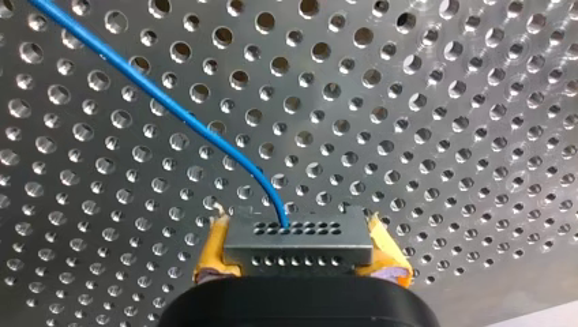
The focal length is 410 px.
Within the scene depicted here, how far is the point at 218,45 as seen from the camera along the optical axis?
0.607ft

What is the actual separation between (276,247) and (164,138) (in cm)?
11.7

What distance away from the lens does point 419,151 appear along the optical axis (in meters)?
0.224

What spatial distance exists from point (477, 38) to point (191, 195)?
0.543ft

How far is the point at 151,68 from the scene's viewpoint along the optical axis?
187mm

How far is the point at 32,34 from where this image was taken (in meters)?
0.175

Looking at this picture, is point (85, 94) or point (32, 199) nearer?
point (85, 94)

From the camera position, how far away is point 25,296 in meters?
0.252

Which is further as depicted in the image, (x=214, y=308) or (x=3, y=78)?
(x=3, y=78)

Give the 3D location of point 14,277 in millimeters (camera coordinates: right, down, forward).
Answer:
(-163, 60, 243)

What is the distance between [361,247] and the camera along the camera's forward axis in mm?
112

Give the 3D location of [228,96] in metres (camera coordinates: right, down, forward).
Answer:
(-0.030, -0.038, 0.197)

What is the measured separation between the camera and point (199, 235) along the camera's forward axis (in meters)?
0.240

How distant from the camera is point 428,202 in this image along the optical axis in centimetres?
24.4

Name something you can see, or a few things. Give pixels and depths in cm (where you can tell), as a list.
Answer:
- connector [300,236]: 11.6 cm
- perforated table [443,136]: 22.1 cm
- blue cable [171,105]

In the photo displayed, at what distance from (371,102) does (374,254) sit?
10.9 centimetres

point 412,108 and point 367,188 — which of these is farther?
point 367,188

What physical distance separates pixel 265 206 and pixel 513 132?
142 mm
